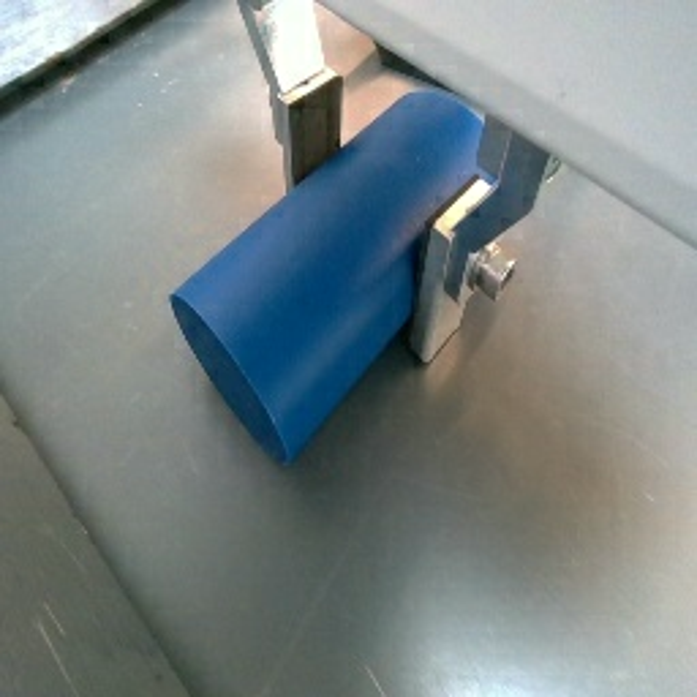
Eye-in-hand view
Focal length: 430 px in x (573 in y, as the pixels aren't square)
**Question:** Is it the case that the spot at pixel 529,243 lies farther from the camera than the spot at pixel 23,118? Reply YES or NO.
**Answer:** NO

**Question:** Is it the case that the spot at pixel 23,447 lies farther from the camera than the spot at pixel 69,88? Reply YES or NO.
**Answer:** NO

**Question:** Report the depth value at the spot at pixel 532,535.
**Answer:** 11.0 centimetres

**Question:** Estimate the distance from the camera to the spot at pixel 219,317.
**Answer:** 10.8 centimetres

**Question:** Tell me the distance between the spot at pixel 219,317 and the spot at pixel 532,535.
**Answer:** 9.1 centimetres

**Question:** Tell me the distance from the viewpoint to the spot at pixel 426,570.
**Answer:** 10.7 centimetres

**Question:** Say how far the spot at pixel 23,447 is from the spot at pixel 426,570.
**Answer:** 11.3 centimetres

